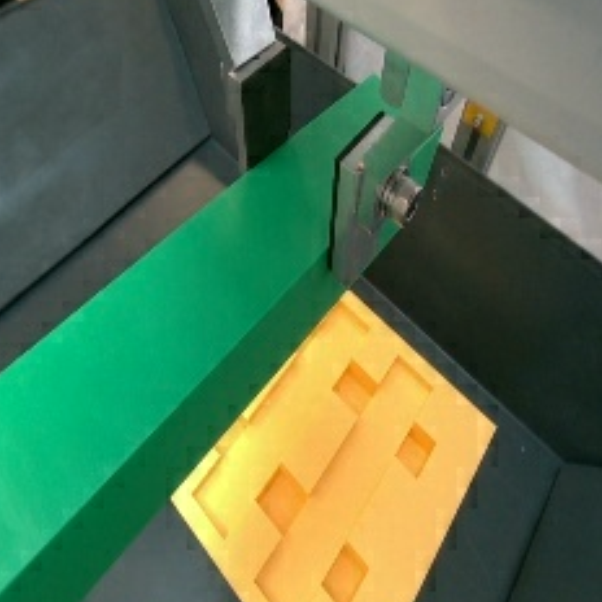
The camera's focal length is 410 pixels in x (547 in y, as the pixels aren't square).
distance camera the spot at [185, 535] roughly 367 mm
Give the depth of the spot at [105, 175] relative to the camera. roughly 511 mm
Checking: how far is the spot at [99, 81] from the spot at [465, 133]? roughly 441 mm
